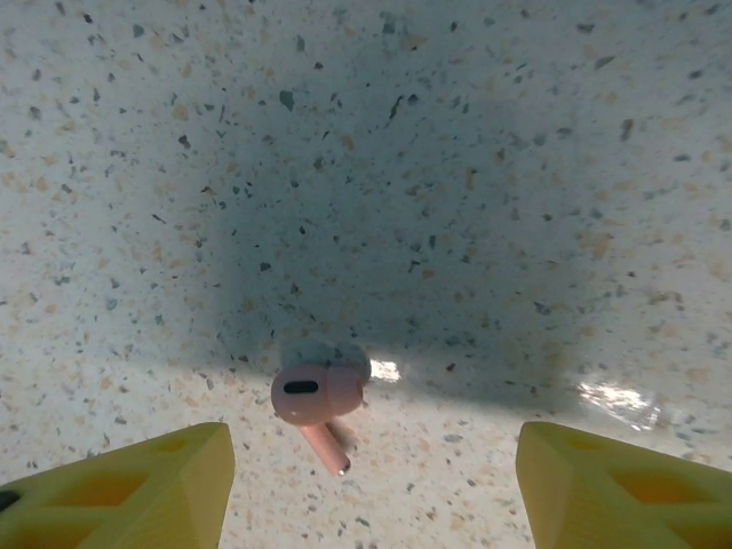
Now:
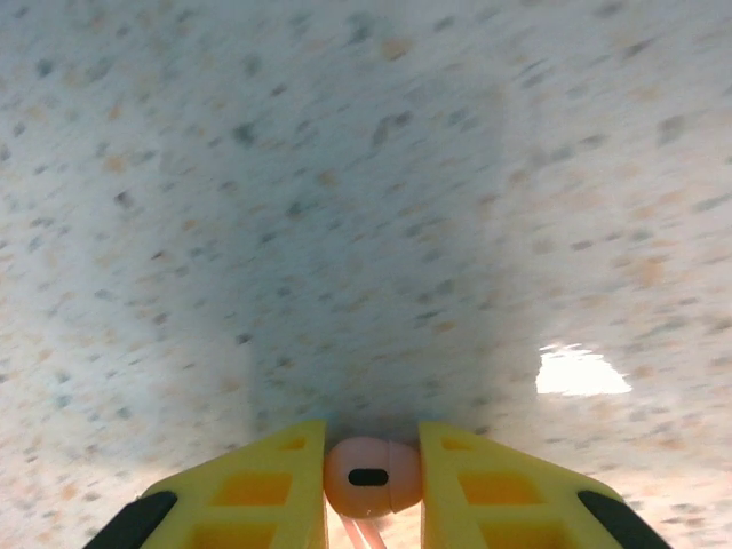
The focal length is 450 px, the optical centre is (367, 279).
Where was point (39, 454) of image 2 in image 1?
[85, 348]
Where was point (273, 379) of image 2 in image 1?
[284, 303]
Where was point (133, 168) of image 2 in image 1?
[195, 117]
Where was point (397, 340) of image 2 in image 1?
[389, 281]
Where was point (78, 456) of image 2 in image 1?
[117, 354]
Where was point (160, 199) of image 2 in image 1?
[213, 144]
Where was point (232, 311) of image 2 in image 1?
[258, 242]
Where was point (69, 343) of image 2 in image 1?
[124, 256]
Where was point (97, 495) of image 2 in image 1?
[129, 389]
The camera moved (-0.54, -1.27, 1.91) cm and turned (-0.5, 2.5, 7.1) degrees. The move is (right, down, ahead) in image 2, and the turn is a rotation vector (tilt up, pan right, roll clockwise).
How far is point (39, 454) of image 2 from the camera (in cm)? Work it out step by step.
Match in image 1: (85, 348)
Lens distortion: small
With the camera's turn undone = (85, 348) rotated by (0.5, -2.5, -7.1) degrees = (68, 382)
Parallax in y = 382 - 454 = -72 px
Pixels from centre = 382 - 279 = 103 px
Depth = (focal length * move down - pixels from centre * move ahead) / parallax = (450 * (-1.27) - 103 * 1.91) / (-72) = (-571.5 - 196.73) / (-72) = -768.23 / (-72) = 10.7 cm
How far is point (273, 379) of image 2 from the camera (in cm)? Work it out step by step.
Match in image 1: (284, 303)
Lens distortion: small
With the camera's turn undone = (284, 303) rotated by (0.5, -2.5, -7.1) degrees = (267, 311)
Parallax in y = 311 - 379 = -68 px
Pixels from centre = 311 - 279 = 32 px
Depth = (focal length * move down - pixels from centre * move ahead) / parallax = (450 * (-1.27) - 32 * 1.91) / (-68) = (-571.5 - 61.12) / (-68) = -632.62 / (-68) = 9.3 cm
